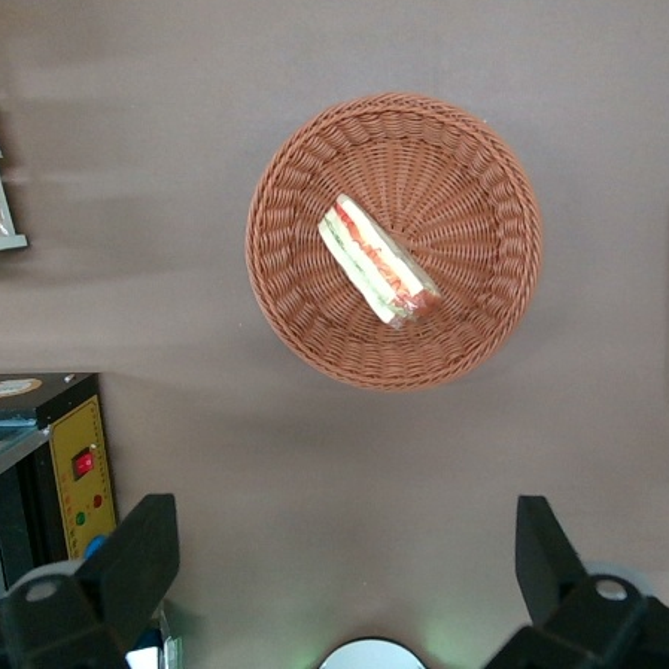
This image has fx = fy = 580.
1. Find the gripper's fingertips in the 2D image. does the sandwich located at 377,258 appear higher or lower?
higher
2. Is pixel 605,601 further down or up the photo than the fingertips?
down
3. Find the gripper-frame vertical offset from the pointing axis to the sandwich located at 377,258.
4.6 centimetres up
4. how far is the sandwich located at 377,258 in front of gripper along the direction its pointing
38.5 centimetres
